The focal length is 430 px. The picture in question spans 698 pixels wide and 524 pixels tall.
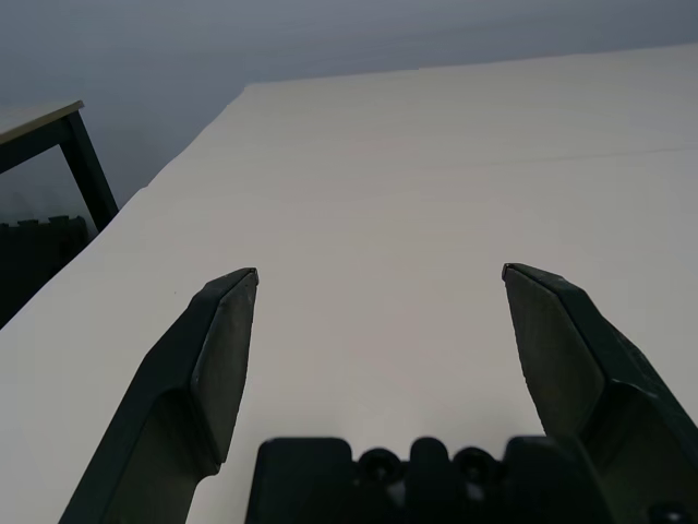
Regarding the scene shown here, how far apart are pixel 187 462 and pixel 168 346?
23 millimetres

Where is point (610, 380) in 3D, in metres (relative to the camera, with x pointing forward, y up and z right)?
(0.074, -0.020, 0.045)

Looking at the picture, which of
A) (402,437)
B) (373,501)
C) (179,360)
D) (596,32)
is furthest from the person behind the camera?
(596,32)

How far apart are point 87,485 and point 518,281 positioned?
0.344ft

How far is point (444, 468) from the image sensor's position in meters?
0.059

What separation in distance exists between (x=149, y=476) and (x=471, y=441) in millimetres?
135

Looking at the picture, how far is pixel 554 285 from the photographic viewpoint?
102 mm

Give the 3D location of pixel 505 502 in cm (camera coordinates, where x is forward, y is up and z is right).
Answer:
(5.4, -3.0, 2.0)

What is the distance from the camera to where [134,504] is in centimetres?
6.5

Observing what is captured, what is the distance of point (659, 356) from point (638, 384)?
164 millimetres

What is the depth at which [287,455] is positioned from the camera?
62 mm

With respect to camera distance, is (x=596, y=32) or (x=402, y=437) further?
(x=596, y=32)

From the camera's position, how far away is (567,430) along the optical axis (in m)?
0.087

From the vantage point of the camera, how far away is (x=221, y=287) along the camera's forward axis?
0.106 m

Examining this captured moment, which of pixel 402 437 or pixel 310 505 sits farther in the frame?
pixel 402 437

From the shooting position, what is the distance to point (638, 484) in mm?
72

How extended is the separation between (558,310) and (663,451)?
0.111 feet

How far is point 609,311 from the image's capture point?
0.762ft

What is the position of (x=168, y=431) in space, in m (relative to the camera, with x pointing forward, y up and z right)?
(0.077, -0.030, -0.032)

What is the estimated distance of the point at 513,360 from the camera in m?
0.207

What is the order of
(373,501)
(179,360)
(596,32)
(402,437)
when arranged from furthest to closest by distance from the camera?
(596,32) → (402,437) → (179,360) → (373,501)

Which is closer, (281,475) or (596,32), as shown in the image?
(281,475)
